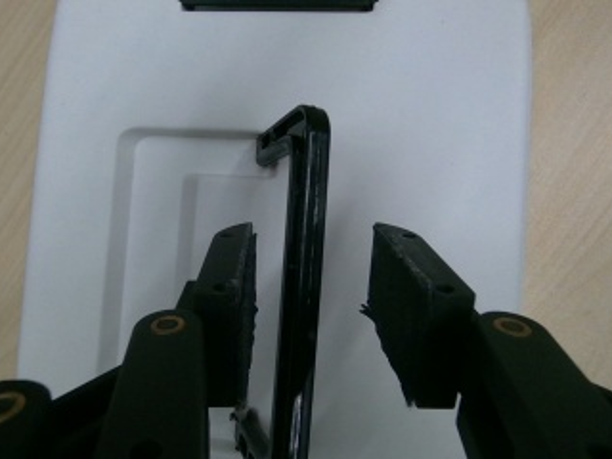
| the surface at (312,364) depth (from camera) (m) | 0.10 |
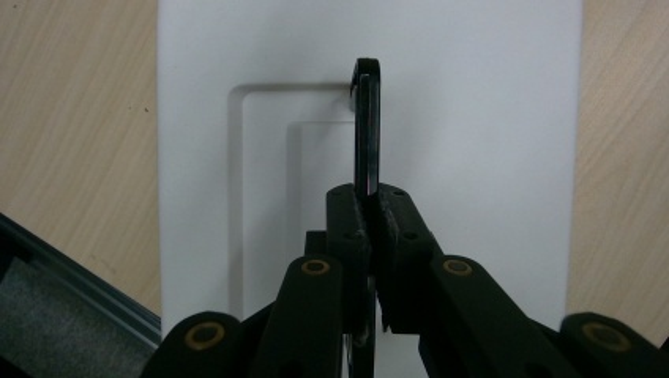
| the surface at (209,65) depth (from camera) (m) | 0.17 |
